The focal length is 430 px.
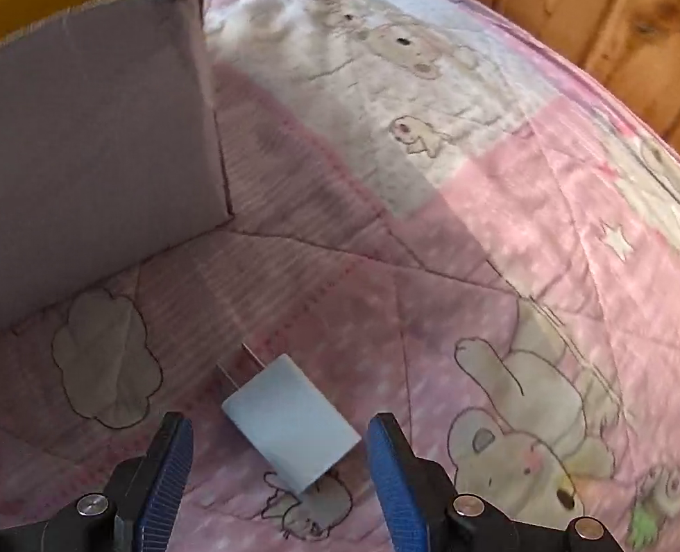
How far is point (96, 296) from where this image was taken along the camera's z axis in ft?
0.55

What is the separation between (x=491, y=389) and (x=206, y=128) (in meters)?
0.15

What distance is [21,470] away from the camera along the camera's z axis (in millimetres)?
126

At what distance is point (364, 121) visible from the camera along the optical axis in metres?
0.24

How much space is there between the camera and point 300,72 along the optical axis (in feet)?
0.84

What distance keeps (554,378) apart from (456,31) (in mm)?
280

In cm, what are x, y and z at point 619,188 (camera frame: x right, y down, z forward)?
(19.8, -6.4, 25.0)

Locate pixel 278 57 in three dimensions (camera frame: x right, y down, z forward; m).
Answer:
(-0.037, -0.149, 0.263)

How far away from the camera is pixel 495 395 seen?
169mm

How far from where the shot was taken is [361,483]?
5.77 inches

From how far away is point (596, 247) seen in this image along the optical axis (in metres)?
0.22

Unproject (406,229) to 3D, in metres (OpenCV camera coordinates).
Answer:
(0.032, -0.022, 0.204)

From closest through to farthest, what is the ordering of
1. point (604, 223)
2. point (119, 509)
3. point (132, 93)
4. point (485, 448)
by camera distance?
point (119, 509) → point (132, 93) → point (485, 448) → point (604, 223)

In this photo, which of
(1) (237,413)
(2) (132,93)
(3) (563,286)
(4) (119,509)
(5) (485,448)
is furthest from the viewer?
(3) (563,286)

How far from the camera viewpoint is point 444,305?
18.7cm

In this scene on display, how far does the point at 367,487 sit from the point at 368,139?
176 mm

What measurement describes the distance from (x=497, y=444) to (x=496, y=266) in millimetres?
84

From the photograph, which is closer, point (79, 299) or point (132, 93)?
point (132, 93)

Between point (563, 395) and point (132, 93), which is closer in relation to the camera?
point (132, 93)

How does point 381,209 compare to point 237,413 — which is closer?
point 237,413

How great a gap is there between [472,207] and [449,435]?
117 millimetres

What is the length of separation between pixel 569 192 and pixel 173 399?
247 mm

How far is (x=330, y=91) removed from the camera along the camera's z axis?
24.9 cm
